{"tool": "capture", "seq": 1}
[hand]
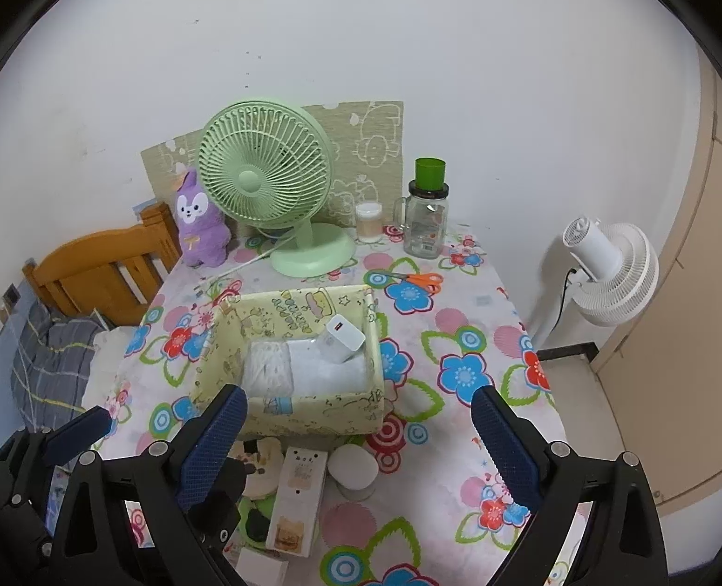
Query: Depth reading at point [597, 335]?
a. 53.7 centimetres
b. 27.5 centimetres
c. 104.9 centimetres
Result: c
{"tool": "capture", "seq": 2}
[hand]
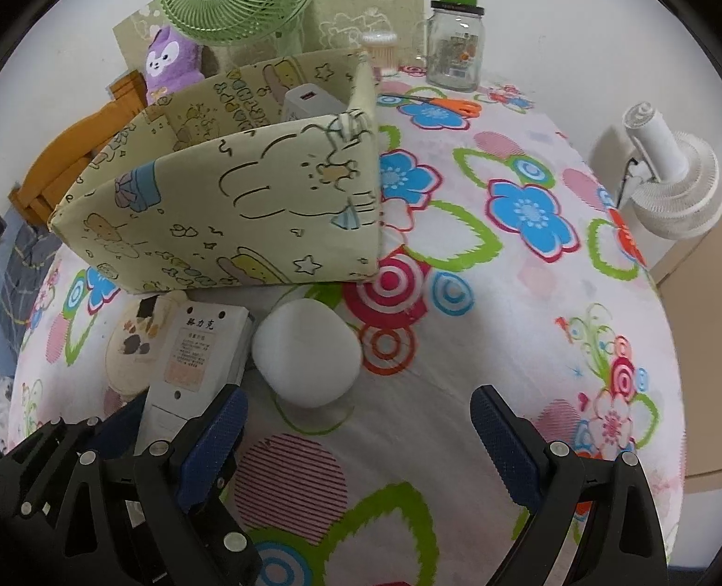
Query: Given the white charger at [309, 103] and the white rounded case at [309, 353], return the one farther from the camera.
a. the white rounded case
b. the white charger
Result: b
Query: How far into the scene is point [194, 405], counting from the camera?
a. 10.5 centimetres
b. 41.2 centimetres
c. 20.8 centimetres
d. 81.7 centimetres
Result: a
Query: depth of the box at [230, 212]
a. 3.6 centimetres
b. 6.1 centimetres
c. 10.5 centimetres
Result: c
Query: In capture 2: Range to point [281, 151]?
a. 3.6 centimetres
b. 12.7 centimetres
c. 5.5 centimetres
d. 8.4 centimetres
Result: d
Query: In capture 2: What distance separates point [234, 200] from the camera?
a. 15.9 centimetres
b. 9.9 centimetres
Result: b
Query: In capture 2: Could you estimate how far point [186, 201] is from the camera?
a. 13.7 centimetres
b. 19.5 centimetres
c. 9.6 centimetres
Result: c
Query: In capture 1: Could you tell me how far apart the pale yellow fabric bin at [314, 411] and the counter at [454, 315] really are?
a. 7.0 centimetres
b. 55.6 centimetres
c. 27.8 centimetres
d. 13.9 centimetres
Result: c
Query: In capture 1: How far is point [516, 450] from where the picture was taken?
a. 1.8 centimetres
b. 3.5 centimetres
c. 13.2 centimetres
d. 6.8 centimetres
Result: d
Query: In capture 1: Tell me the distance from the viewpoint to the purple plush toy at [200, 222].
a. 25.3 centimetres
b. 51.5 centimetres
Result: b
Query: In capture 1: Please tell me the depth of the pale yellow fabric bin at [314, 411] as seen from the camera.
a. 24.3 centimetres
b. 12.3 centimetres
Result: a
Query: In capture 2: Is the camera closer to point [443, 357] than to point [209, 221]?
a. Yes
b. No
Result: b
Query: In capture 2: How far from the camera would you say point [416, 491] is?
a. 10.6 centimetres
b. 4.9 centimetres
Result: a
